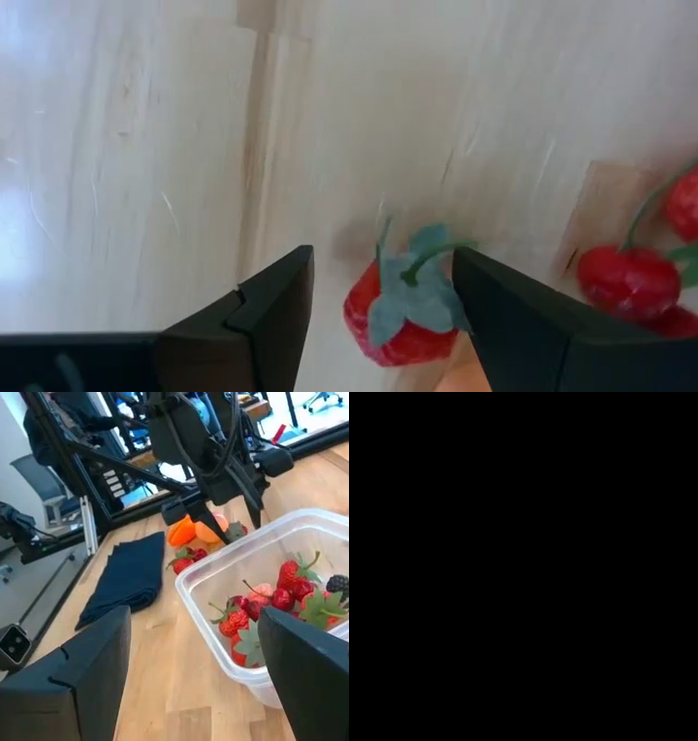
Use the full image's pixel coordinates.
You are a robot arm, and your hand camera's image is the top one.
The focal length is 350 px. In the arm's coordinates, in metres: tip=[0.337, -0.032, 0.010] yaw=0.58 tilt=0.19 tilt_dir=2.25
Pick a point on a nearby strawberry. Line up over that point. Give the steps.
Nearby strawberry: at (402, 316)
Spot straight below the gripper: (384, 260)
Offset right in the image ≈ 0.004 m
Offset up in the image ≈ -0.011 m
Image right, in the arm's axes = (cos(yaw), sin(yaw)) = (cos(0.58), sin(0.58)) = (0.836, 0.548)
Image up, in the arm's axes = (-sin(yaw), cos(yaw)) = (-0.548, 0.836)
Move = offset right * image right + offset up * image up = 0.004 * (0.836, 0.548) + (-0.011) * (-0.548, 0.836) = (0.009, -0.007) m
Target = tip + move = (0.337, -0.032) + (0.009, -0.007) = (0.346, -0.039) m
Length of the move = sqrt(0.009^2 + (-0.007)^2) = 0.011 m
Lined up already (within 0.02 m)? 0.011 < 0.02, so yes
